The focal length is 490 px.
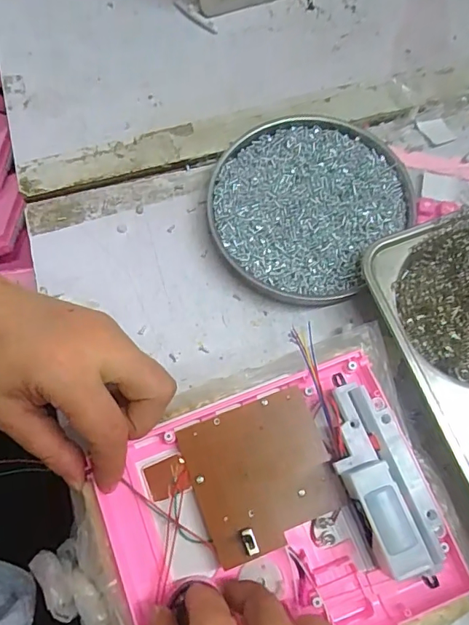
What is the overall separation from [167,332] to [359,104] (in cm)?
22.8

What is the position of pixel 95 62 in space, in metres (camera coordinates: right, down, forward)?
(-0.109, -0.194, 0.382)

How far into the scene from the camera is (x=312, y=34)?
0.394 metres

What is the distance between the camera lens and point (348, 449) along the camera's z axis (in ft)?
0.813

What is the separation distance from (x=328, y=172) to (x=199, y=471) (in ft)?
0.708

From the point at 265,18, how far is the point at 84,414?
1.143ft

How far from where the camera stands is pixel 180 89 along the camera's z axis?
0.375 meters

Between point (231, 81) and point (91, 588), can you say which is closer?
point (91, 588)

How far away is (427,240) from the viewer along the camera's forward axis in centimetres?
30.1

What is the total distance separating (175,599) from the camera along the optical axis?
23.6cm

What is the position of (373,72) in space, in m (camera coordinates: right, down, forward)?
(0.108, -0.186, 0.384)

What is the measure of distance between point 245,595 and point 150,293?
7.54 inches

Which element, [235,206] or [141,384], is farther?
[235,206]

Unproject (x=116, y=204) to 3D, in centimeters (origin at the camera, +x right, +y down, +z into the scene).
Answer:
(-8.6, -7.9, 35.6)

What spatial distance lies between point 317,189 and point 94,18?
0.244m

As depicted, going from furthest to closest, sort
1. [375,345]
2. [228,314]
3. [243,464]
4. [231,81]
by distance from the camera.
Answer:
[231,81] > [228,314] > [375,345] > [243,464]

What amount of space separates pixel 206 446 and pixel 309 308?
11.9 cm

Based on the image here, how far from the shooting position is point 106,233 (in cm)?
34.8

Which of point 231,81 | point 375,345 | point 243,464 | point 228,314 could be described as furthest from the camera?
point 231,81

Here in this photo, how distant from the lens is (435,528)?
0.236 m

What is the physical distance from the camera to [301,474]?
25.7cm

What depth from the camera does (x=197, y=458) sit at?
0.261 metres
